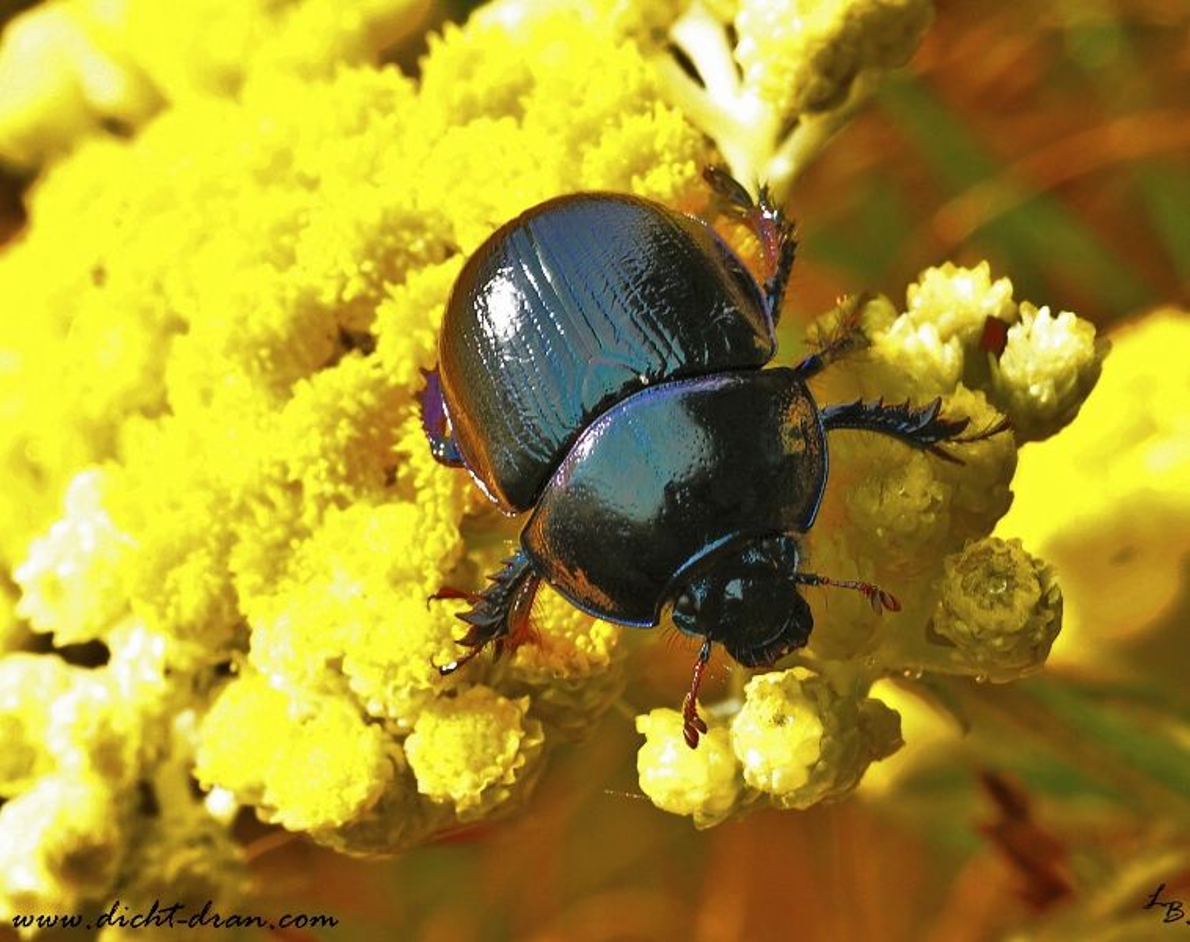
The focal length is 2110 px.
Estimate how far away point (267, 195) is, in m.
0.080
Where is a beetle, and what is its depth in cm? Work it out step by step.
Position in the image: (644, 423)
Endpoints: (536, 206), (771, 663)
Apparent size = √((771 − 536)² + (663 − 206)²) = 514 px
True size ≈ 1.7 cm
Depth = focal length × true size ÷ apparent size = 2110 × 1.7 ÷ 514 = 7.0 cm
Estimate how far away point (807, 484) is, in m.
0.068
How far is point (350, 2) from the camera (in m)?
0.092
